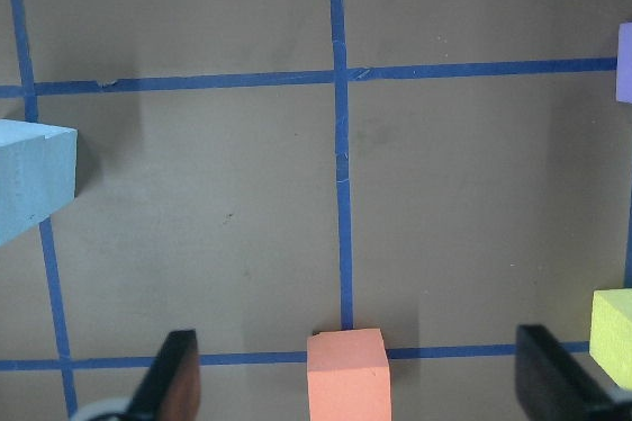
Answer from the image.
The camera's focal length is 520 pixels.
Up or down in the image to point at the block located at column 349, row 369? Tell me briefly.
Go down to aim at the block located at column 349, row 369.

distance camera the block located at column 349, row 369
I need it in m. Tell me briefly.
Maybe 0.384 meters.

